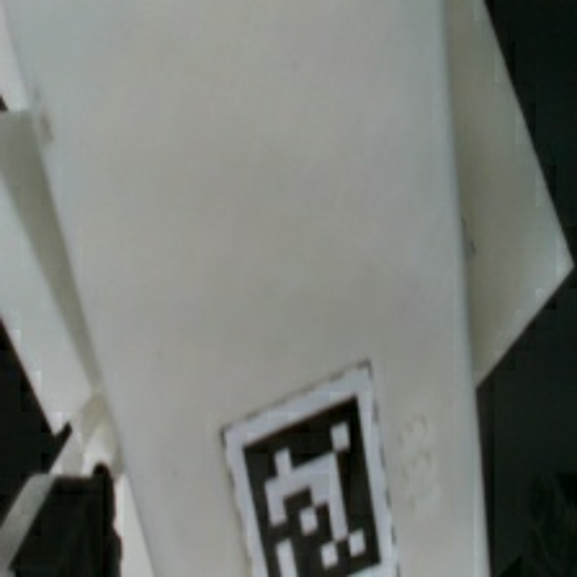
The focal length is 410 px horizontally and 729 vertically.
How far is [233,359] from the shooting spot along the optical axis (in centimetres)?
6.5

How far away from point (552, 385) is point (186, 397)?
0.834 feet

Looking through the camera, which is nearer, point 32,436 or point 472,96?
point 472,96

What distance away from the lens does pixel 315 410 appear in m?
0.067

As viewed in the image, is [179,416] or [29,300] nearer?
[179,416]

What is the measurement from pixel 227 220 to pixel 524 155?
70 millimetres

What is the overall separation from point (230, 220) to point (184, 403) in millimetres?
19

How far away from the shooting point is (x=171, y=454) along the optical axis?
67mm

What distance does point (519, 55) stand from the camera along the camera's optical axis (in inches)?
8.66

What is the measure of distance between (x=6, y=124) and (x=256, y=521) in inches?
3.28

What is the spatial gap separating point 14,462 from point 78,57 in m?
0.250

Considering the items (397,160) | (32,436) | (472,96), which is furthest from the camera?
(32,436)

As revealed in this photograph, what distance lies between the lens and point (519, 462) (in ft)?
0.844

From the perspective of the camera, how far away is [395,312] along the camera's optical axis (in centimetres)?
6.5

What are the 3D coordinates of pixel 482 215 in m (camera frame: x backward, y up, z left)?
(-0.094, 0.009, -0.044)

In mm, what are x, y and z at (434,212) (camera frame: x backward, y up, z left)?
(-62, 6, -22)

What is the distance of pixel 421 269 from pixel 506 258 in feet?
0.143

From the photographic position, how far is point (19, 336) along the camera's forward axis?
0.098 meters

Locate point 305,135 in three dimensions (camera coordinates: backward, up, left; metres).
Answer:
(-0.059, 0.012, -0.002)

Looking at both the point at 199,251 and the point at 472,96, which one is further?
the point at 472,96

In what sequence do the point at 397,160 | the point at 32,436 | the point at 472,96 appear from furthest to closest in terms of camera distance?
1. the point at 32,436
2. the point at 472,96
3. the point at 397,160

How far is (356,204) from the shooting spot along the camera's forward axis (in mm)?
61

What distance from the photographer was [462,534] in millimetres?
73
